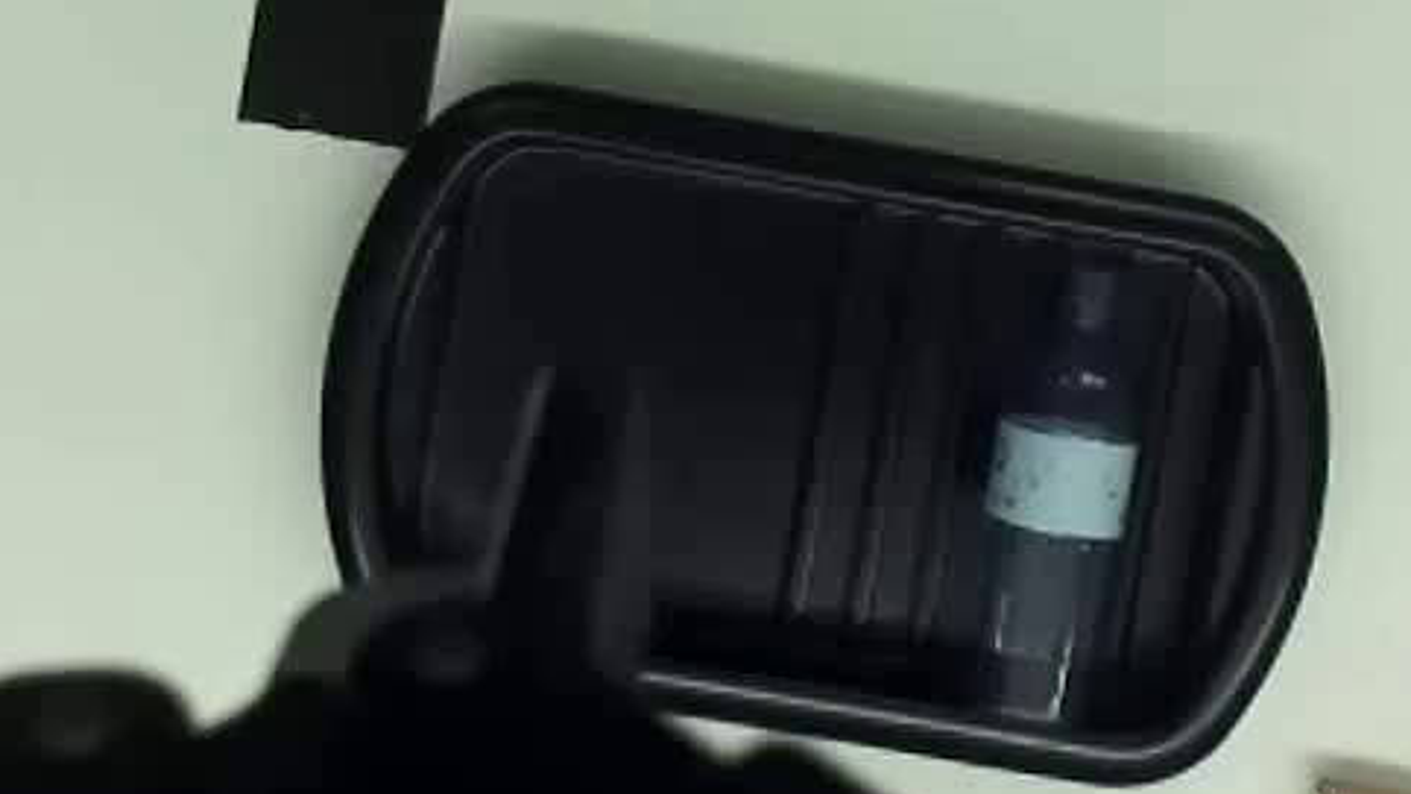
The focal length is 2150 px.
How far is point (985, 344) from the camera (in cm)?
57.6
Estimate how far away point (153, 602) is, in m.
0.587
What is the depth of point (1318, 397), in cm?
55.6
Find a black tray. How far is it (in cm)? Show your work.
Pixel: (797, 276)
Edges: (333, 350), (1316, 520)
Apparent size = √((1316 − 333)² + (520 − 350)²) = 998 px
Real size ≈ 25.9 cm
Depth = focal length × real size / apparent size = 2150 × 25.9 / 998 = 55.8 cm
